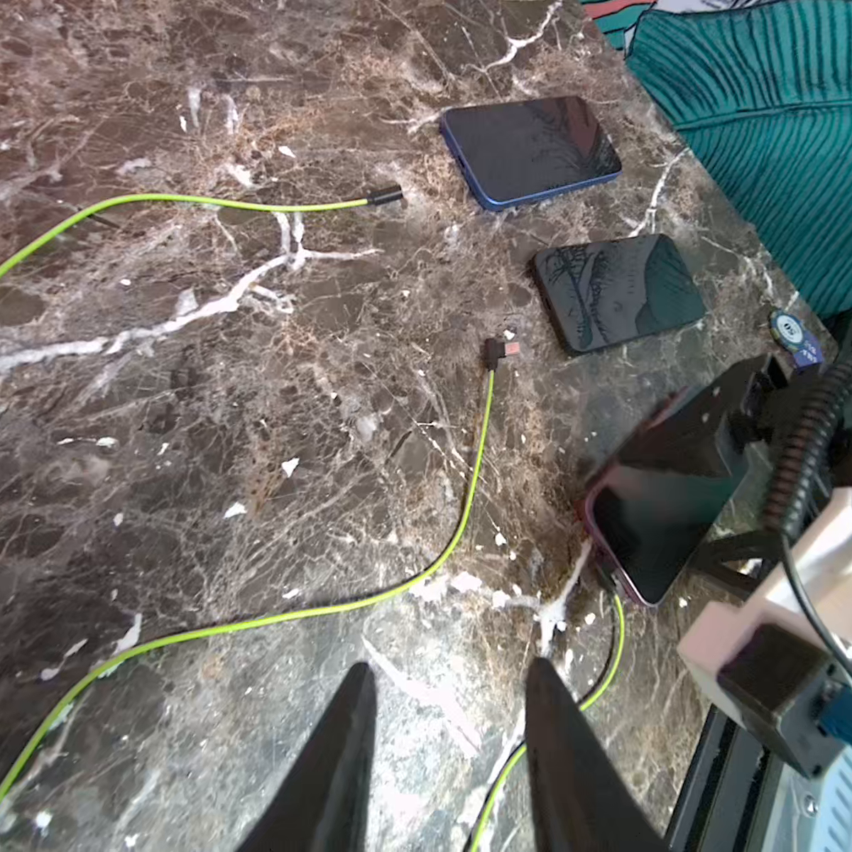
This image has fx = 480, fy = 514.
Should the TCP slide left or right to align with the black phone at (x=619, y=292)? right
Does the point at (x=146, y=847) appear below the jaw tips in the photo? yes
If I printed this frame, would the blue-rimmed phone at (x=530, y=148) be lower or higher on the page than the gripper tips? higher
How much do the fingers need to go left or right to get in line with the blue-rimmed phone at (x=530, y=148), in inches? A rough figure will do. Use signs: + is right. 2
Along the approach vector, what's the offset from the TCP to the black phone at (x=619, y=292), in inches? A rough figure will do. 11
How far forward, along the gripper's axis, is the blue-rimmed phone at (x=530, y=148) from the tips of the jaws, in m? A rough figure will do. 0.32
